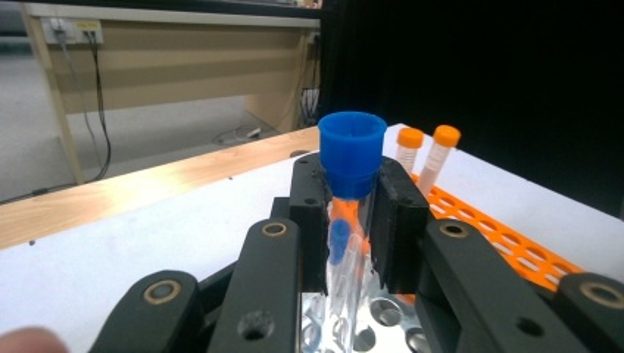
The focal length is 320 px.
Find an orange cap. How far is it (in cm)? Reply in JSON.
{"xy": [409, 136], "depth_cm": 26.8}
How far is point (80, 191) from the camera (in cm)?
37.7
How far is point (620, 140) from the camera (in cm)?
84.1
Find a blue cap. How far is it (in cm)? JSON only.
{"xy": [352, 128], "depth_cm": 9.7}
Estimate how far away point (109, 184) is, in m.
0.396
